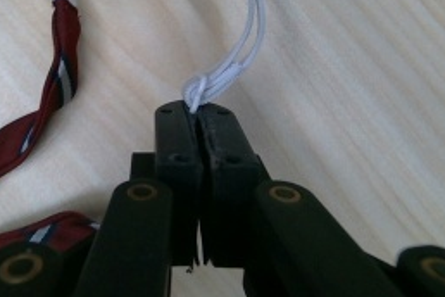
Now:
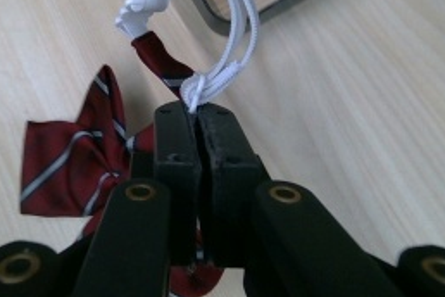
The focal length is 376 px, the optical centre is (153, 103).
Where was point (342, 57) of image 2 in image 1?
out of view
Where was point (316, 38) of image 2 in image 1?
out of view
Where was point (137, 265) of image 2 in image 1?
on the gripper
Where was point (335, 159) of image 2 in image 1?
[303, 137]
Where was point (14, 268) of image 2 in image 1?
on the gripper
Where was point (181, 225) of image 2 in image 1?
on the gripper
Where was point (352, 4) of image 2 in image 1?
out of view
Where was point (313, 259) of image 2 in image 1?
on the gripper
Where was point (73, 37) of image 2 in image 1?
out of view
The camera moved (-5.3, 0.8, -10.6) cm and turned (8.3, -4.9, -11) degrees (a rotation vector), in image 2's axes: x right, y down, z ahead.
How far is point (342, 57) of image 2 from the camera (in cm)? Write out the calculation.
Same point in image 1: out of view, so can't triangulate
Depth by eye ≈ 23.9 cm
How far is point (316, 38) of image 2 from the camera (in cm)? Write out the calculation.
Same point in image 1: out of view, so can't triangulate
Depth by eye ≈ 24.2 cm
